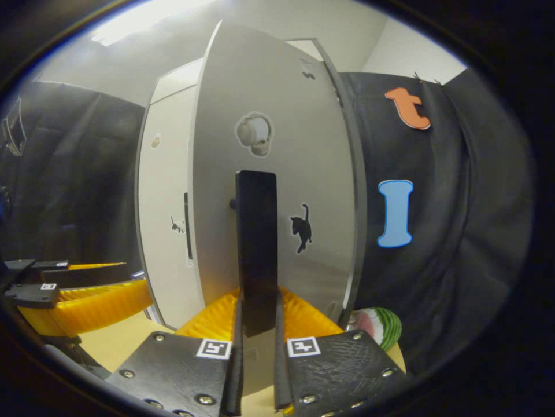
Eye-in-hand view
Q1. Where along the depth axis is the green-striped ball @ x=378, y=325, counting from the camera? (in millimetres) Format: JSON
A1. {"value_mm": 447}

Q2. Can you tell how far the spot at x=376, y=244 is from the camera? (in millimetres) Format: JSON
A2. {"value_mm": 663}

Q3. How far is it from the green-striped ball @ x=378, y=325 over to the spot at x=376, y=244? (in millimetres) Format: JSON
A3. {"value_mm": 364}

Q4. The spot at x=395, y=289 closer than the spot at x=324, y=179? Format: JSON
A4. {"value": false}

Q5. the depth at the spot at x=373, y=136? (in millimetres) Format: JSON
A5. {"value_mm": 635}

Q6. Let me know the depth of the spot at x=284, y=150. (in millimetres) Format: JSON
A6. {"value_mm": 185}

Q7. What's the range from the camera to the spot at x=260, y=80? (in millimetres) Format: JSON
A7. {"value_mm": 169}

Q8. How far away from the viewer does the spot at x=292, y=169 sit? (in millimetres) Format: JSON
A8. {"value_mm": 191}

